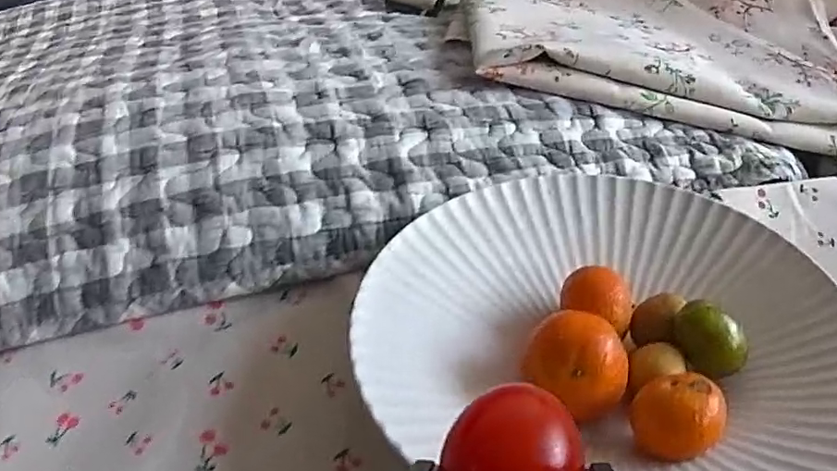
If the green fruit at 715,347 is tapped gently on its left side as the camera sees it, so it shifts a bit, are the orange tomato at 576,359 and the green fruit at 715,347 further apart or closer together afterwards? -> Further apart
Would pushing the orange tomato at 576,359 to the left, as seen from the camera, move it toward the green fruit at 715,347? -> No
